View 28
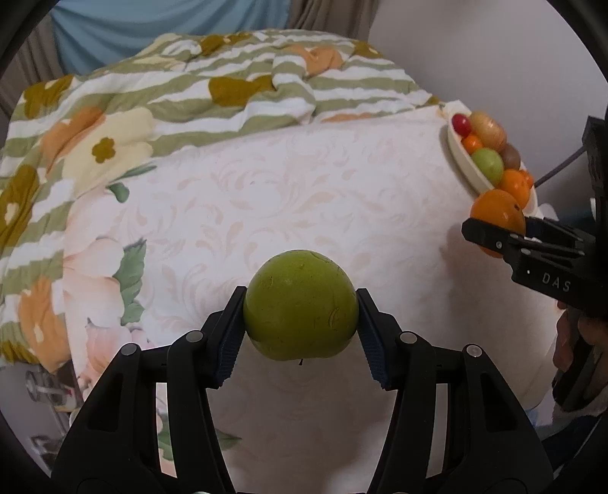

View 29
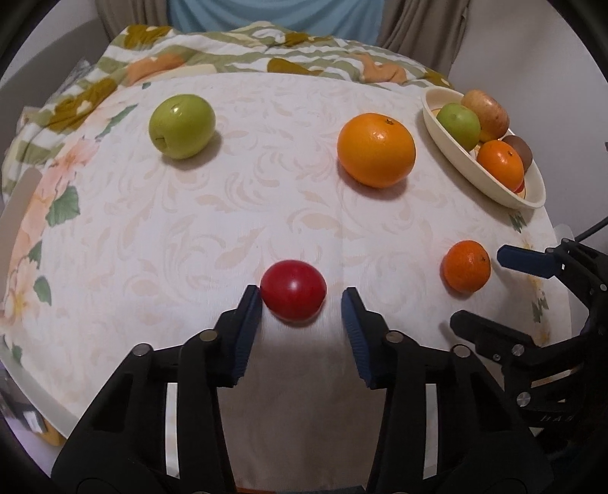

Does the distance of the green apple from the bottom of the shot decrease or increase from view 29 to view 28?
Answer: decrease
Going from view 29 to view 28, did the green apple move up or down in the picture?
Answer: down
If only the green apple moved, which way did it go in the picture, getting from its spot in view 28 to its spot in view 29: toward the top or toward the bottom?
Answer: toward the top
